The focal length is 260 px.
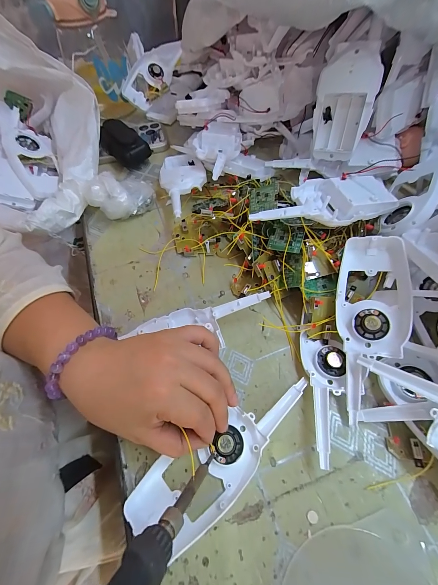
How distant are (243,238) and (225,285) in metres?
0.056

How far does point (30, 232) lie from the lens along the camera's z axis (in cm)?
32.1

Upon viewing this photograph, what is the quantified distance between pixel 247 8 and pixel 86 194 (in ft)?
0.923

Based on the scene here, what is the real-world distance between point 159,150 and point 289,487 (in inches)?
18.85

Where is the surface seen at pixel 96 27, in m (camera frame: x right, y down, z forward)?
(-0.192, -0.413, 0.403)

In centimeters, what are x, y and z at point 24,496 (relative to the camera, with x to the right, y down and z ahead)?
(-14.3, 15.0, 19.0)

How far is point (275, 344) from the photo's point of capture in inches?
10.33

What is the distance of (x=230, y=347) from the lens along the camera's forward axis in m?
0.261

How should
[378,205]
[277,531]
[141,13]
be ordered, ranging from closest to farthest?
[277,531] < [378,205] < [141,13]

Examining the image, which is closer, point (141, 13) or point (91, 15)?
point (91, 15)

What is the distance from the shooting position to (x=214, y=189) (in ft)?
1.240

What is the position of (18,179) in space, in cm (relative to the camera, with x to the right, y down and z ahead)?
(-28.1, -15.9, 36.1)

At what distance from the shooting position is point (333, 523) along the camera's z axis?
191 mm

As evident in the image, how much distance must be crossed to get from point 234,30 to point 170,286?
38.2 centimetres

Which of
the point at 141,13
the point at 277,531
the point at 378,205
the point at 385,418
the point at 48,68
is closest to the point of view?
the point at 277,531

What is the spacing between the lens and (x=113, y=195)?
1.065 feet

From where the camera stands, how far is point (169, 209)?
1.212ft

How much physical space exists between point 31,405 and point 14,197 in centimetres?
28.8

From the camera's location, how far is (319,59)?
33.7 centimetres

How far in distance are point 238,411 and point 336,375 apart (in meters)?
0.095

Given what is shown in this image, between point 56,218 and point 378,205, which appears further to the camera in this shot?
point 56,218

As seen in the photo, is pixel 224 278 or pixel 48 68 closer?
pixel 224 278

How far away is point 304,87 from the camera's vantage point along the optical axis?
367 millimetres
